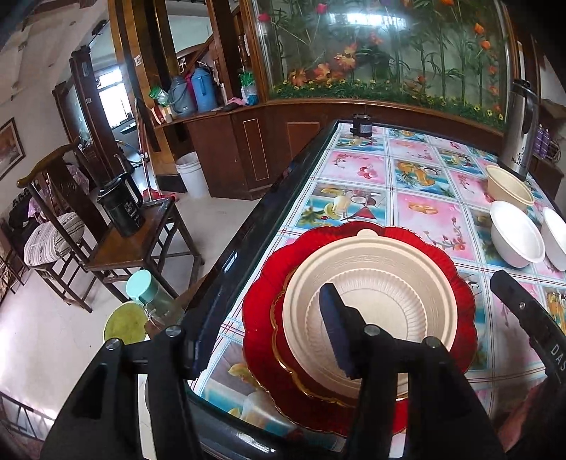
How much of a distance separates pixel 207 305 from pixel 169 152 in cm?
213.9

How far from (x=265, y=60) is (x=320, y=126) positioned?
1.992ft

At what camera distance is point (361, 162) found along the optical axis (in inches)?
16.54

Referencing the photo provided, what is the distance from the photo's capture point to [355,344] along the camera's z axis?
0.230ft

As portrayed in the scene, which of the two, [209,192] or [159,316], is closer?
[159,316]

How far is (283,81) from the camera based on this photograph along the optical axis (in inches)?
48.01

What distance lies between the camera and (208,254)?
53.78 inches

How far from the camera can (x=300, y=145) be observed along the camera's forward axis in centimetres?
143.9

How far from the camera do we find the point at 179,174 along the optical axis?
76.14 inches

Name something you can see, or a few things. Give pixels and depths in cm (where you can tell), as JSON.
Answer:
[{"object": "beige bowl", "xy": [509, 188]}, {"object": "wooden side table", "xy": [117, 248], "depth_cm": 77.9}, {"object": "steel thermos jug", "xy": [520, 131]}, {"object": "beige plate", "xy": [368, 301], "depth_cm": 18.7}, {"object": "big scalloped red plate", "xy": [269, 340], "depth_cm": 14.7}]

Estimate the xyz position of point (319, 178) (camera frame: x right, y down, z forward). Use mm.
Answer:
(89, -97, 388)

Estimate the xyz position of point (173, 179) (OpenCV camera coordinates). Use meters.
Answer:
(-0.985, -0.527, 1.996)

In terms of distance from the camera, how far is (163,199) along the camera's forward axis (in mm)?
1008

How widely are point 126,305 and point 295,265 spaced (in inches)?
30.94

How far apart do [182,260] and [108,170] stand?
8.889 feet

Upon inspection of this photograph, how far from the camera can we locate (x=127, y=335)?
0.576 m

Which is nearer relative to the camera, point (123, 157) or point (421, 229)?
point (421, 229)

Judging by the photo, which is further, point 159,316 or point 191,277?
point 191,277
